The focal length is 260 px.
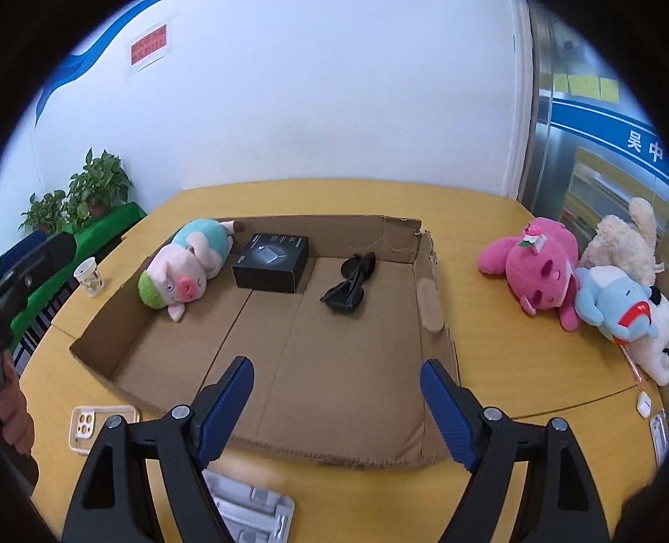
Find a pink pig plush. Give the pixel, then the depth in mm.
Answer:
(188, 267), 327 mm

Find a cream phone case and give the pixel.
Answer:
[98,426]

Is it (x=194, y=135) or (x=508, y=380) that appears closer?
(x=508, y=380)

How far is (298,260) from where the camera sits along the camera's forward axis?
1.246 feet

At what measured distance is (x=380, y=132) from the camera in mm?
715

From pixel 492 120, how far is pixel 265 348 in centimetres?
93.5

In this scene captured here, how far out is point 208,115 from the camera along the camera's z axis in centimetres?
70.1

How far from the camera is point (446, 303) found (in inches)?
14.32

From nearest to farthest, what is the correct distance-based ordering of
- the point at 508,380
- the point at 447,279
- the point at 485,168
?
the point at 508,380 < the point at 447,279 < the point at 485,168

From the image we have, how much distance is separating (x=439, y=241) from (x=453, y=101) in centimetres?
53.7

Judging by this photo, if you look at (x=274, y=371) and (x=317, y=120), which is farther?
(x=317, y=120)

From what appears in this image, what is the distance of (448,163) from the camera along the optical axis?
748mm

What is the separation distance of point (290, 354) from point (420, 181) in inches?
30.24

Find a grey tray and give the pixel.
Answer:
(251, 510)

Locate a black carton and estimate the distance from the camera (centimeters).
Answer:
[272, 263], 36.6 centimeters

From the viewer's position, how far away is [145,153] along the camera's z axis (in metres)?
0.79

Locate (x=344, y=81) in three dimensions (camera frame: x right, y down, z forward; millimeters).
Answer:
(25, -650, 611)

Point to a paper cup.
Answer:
(90, 276)

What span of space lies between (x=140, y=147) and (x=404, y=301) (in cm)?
124.8

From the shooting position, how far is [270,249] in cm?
39.3

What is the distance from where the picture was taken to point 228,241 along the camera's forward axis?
0.42 meters

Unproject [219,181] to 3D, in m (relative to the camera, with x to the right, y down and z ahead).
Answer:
(-0.466, -0.429, 0.887)

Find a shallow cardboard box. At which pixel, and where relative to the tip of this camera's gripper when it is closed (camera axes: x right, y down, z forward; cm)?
(431, 301), offset (10.2, -2.3, 13.7)
